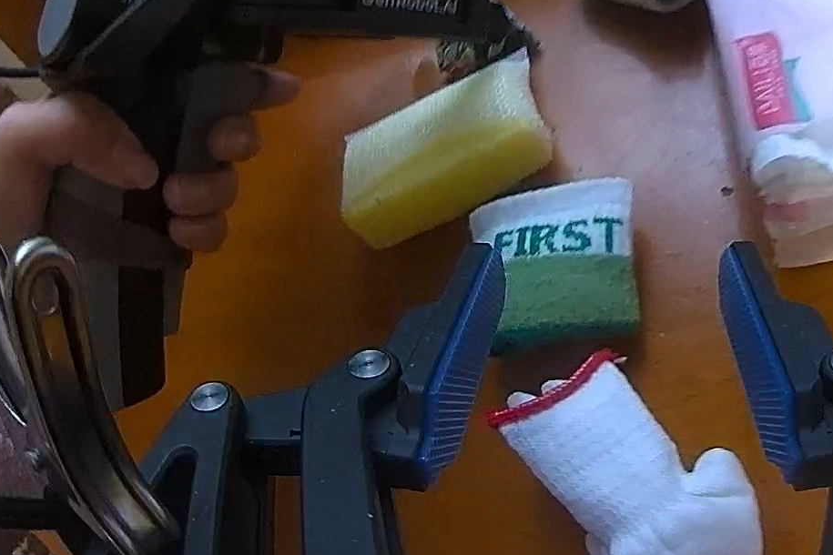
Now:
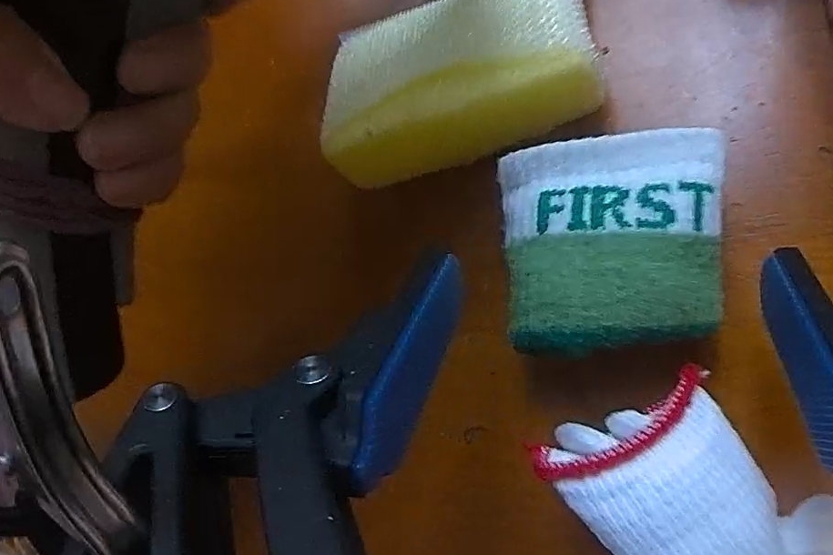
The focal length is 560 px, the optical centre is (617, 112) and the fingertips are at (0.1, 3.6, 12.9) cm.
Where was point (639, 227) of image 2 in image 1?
[564, 251]
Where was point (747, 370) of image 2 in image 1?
[671, 364]
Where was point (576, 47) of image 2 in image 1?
[522, 119]
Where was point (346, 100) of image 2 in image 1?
[358, 178]
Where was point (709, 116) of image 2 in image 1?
[632, 171]
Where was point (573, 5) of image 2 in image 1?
[519, 89]
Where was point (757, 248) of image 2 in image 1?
[672, 268]
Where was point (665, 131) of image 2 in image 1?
[586, 182]
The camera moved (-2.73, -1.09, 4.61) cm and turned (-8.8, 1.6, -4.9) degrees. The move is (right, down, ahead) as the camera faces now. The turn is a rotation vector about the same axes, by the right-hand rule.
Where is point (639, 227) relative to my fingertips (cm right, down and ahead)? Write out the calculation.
Same point in image 1: (564, 251)
Lens distortion: small
Without the rotation = (564, 251) rotated by (8.8, -1.6, 4.9) degrees = (542, 157)
Disparity in x = 542 - 639 = -97 px
Pixels from centre = 542 - 617 = -75 px
Depth = (focal length * move right - pixels from centre * move ahead) / disparity = (560 * (-2.73) - (-75) * 4.61) / (-97) = (-1528.8 - (-345.75)) / (-97) = -1183.05 / (-97) = 12.2 cm
Right of the camera = (x - centre x) * depth / focal length = (639 - 617) * 12.2 / 560 = 0.5 cm
Down from the camera = (y - centre y) * depth / focal length = (227 - 112) * 12.2 / 560 = 2.5 cm
Offset = (right, down, depth) - fingertips = (0.5, 2.5, 12.2) - (0.1, 3.6, 12.9) = (0.4, -1.1, -0.7) cm
Between the fingers? maybe
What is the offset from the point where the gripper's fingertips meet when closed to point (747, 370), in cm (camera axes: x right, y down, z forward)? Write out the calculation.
Same point in image 1: (671, 364)
Lens distortion: too large to triangulate
Estimated depth ≈ 12.9 cm
Right of the camera ≈ 3.3 cm
Down from the camera ≈ 6.6 cm
Offset = (right, down, depth) - fingertips = (3.3, 6.6, 12.9) - (0.1, 3.6, 12.9) = (3.2, 3.0, 0.0) cm
Between the fingers? no
